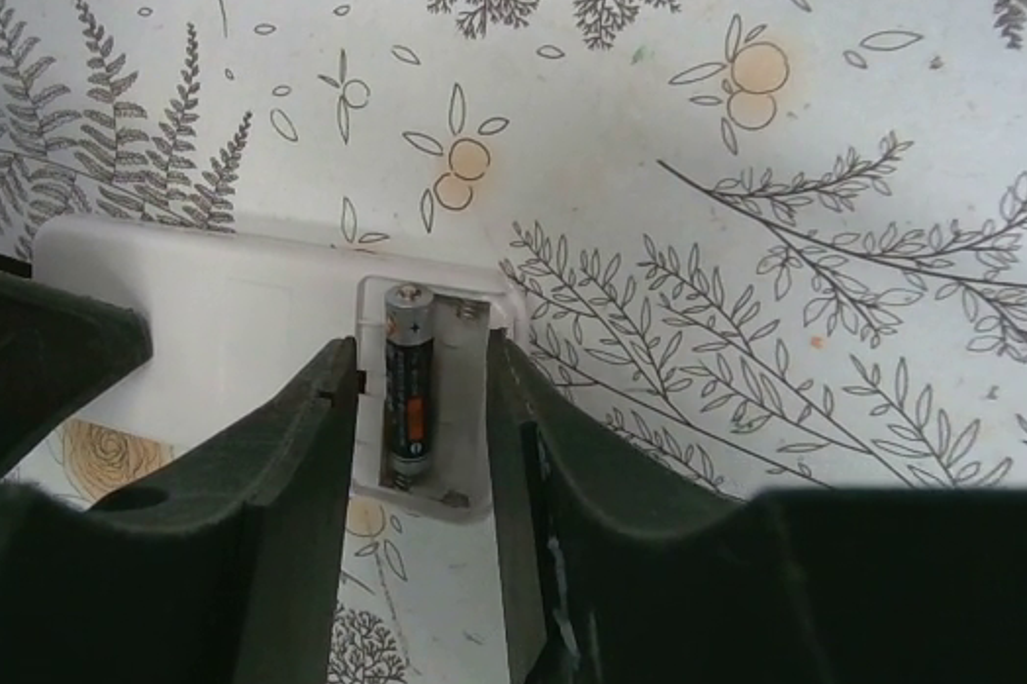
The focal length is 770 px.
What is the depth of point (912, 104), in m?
0.14
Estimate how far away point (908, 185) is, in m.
0.14
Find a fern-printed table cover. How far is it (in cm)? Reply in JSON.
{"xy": [690, 55], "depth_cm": 15.0}
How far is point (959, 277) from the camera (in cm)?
13.7
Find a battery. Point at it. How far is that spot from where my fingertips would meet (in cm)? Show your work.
Where the fingertips would meet: pixel (420, 358), depth ≈ 14.9 cm
Battery: pixel (408, 304), depth ≈ 16.2 cm
Forward = object depth - fingertip depth = 16.2 - 14.9 = 1.3 cm
Right of the fingertips ≈ -0.3 cm
Down from the fingertips ≈ -1.0 cm
Straight-line distance = sqrt(forward^2 + right^2 + down^2) = sqrt(1.3^2 + (-0.3)^2 + (-1.0)^2) = 1.7 cm
